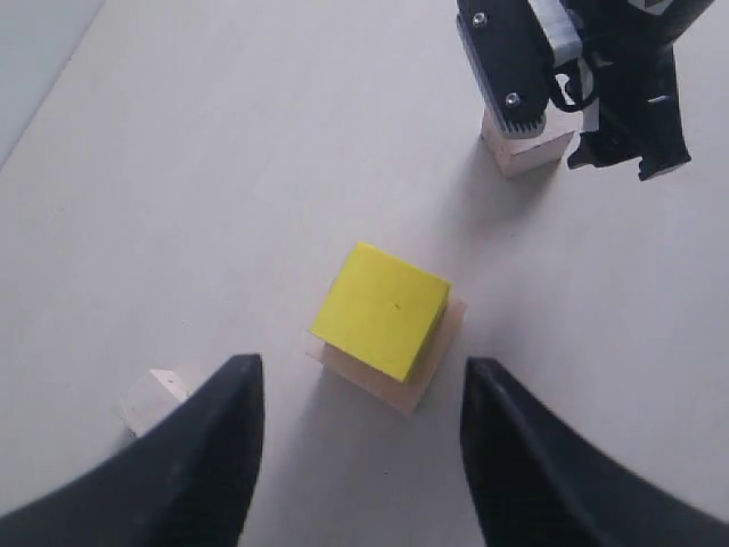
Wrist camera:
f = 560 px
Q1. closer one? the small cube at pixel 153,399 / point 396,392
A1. point 396,392

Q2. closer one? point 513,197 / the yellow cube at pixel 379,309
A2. yellow cube at pixel 379,309

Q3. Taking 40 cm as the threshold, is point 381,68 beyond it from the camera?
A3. Yes.

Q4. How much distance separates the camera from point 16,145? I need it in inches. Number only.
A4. 20.9

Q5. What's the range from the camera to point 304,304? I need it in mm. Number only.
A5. 457

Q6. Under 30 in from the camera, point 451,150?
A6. Yes.

